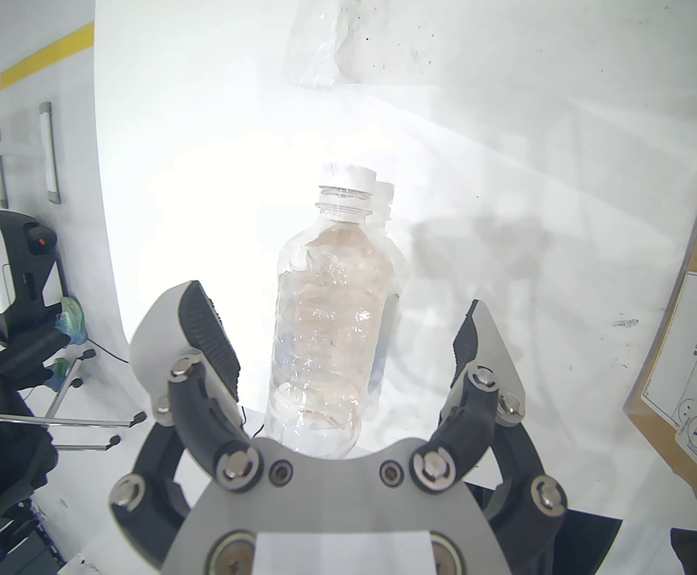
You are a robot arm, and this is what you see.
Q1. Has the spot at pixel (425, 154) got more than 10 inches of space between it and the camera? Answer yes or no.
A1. No

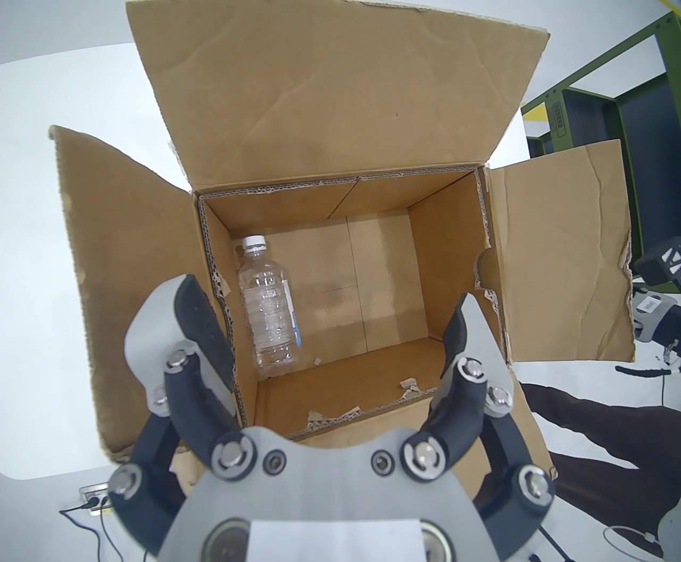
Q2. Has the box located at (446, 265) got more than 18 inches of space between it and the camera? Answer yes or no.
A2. No

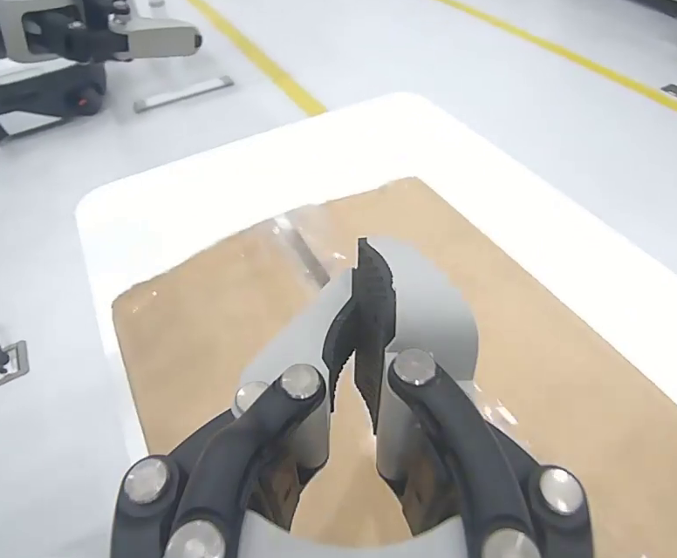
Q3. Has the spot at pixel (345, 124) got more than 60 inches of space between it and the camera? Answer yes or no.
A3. No

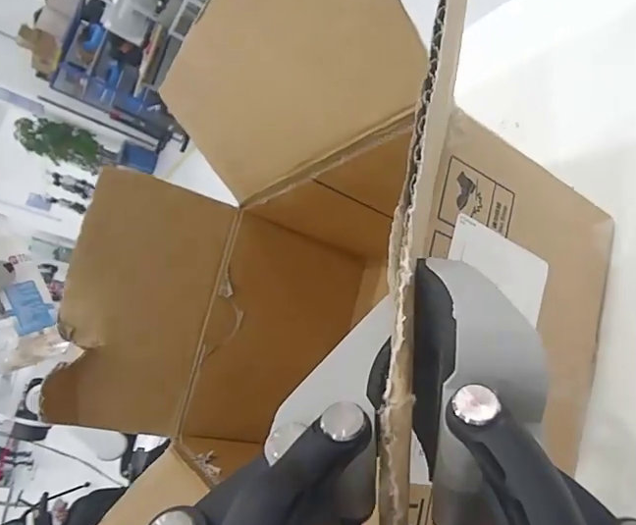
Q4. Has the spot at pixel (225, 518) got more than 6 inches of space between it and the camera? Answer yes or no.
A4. No

